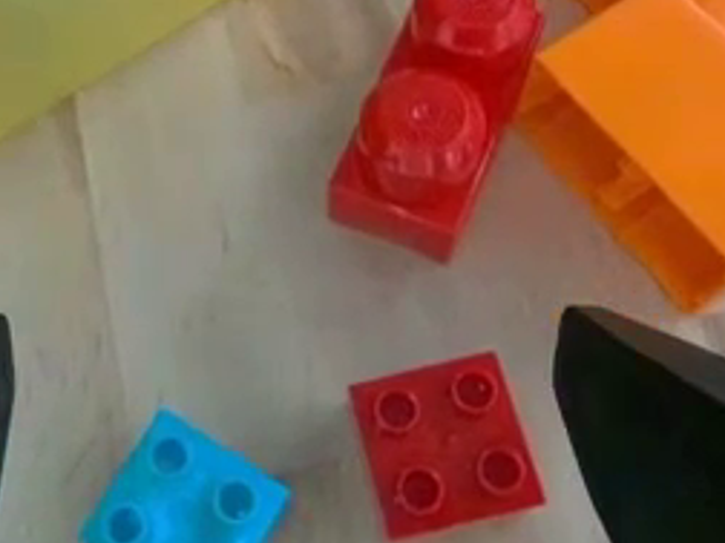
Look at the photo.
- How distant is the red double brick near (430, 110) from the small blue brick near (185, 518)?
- about 9.7 cm
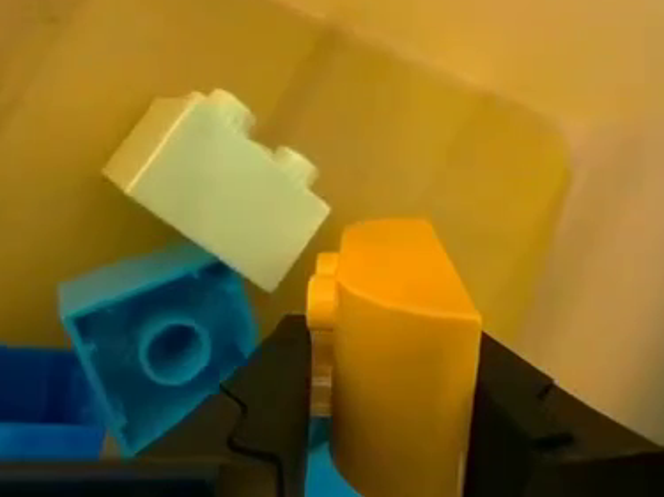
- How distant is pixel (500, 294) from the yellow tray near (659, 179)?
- about 7.5 cm
